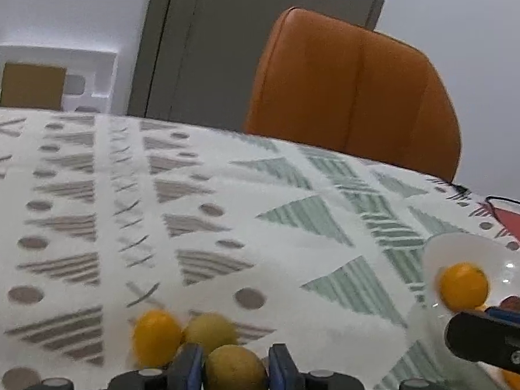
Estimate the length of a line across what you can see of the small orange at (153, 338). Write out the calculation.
Physical size ≈ 2.4 cm
Edges: (132, 338), (182, 338)
Apparent size = 182 - 132 = 50 px
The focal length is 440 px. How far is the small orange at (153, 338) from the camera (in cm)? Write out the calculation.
Depth = focal length · physical size / apparent size = 440 · 2.4 / 50 = 21.1 cm
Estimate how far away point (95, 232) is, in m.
0.267
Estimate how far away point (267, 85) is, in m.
0.617
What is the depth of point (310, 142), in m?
0.722
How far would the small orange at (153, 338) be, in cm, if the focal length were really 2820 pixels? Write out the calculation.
Depth = focal length · physical size / apparent size = 2820 · 2.4 / 50 = 135.4 cm
